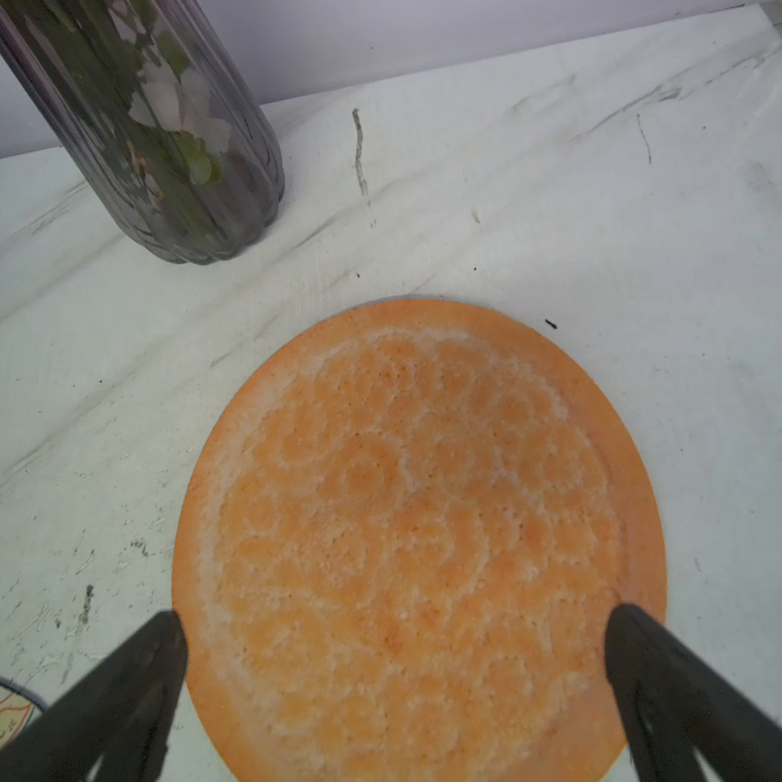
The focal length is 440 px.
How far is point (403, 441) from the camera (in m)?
0.21
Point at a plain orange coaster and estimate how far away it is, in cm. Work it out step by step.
Position in the image: (416, 507)
Opposite edges: (175, 540), (663, 540)
Size in pixels = 663 - 175 = 488 px
Actual size ≈ 22.1 cm
Depth = focal length · actual size / size in pixels = 440 · 22.1 / 488 = 19.9 cm
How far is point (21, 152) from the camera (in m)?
0.35
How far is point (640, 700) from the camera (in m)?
0.08
